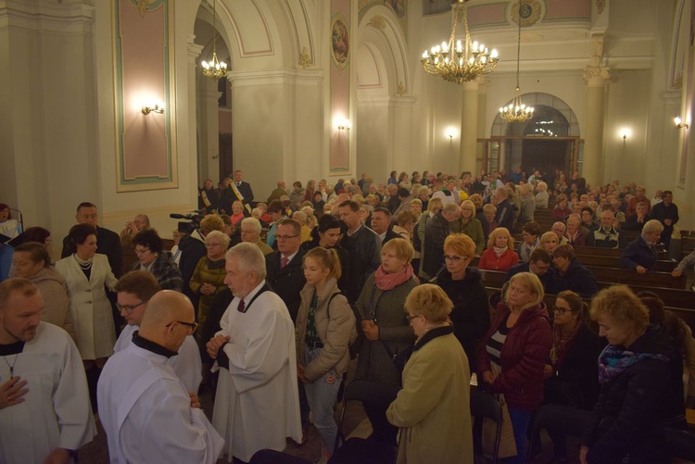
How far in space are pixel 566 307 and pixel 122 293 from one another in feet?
9.25

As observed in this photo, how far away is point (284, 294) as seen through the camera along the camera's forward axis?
4.53 meters

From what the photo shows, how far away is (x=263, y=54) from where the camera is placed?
14180 mm

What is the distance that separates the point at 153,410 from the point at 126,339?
3.31 ft

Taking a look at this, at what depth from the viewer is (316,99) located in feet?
48.7

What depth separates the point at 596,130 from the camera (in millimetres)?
20719

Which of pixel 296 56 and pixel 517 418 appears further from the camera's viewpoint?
pixel 296 56

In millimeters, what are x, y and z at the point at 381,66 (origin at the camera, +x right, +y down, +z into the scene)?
(1156, -5672, 20078)

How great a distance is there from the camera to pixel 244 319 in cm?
335

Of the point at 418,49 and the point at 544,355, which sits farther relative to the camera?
the point at 418,49

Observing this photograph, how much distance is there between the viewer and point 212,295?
15.8ft

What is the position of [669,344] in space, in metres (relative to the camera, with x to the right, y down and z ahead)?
(1.56, 0.55, 2.85)

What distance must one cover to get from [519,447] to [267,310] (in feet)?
6.29

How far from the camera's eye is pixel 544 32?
65.0ft

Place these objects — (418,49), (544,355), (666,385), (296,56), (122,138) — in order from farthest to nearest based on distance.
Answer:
1. (418,49)
2. (296,56)
3. (122,138)
4. (544,355)
5. (666,385)

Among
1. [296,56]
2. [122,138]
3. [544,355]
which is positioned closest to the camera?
[544,355]

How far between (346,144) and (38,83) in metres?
9.10

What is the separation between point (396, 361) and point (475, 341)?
2.06 feet

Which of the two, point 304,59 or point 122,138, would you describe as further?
point 304,59

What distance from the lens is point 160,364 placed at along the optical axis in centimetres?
243

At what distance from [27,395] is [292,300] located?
210 cm

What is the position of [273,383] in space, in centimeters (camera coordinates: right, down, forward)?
(-42, 88, 338)

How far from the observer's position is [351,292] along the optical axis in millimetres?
5266
